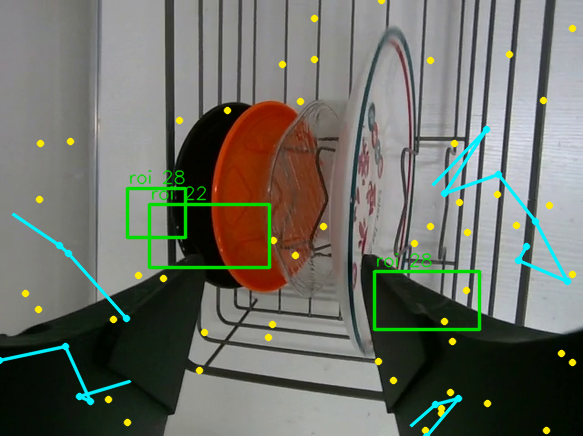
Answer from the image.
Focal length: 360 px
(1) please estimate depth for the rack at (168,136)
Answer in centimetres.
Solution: I'd estimate 27.0 centimetres.
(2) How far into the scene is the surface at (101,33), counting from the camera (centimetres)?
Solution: Looks like 38.9 centimetres.
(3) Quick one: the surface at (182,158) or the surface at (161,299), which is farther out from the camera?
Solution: I'd go with the surface at (182,158).
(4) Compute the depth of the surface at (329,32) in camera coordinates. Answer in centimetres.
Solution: 33.6 centimetres from the camera.
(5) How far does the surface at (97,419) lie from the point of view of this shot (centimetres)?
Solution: It's about 7.1 centimetres away.
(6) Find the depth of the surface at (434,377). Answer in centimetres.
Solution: 7.9 centimetres.
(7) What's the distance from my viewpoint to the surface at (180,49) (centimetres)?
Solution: Looks like 36.9 centimetres.
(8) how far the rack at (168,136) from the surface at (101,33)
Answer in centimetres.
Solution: I get 22.0 centimetres.
